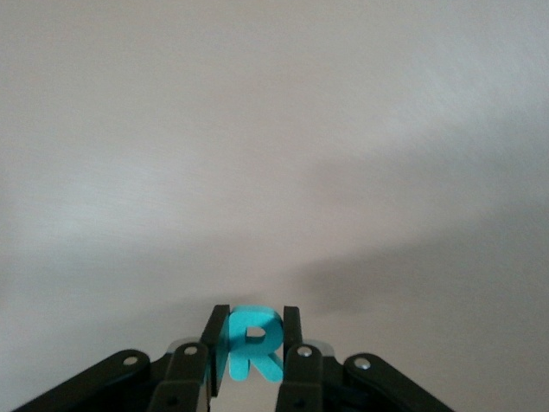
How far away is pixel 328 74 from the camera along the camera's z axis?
211mm

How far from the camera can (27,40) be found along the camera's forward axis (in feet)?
0.73

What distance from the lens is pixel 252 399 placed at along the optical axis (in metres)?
0.23

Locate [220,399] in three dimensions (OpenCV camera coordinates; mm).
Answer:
(-37, 135, 231)

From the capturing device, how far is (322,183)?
8.50 inches

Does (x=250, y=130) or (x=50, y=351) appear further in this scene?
(x=50, y=351)

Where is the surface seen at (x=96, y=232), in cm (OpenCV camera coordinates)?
(-12.2, 1.8, 22.9)

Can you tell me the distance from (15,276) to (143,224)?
103 mm

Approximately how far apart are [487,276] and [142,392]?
0.21 m

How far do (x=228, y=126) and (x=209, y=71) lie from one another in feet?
0.12

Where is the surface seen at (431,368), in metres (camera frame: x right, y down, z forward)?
(0.105, 0.108, 0.219)

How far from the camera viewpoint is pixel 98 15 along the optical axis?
218 mm

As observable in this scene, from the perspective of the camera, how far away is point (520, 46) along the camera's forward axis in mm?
202

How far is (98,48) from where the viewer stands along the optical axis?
8.65 inches

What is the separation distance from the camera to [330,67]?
21.0 cm

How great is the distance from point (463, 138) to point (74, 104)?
0.833 ft

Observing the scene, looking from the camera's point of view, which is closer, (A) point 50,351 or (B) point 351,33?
(B) point 351,33

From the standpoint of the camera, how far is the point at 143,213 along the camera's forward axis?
8.89 inches

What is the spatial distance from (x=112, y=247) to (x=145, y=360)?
0.14 meters

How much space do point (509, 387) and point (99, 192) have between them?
302 mm
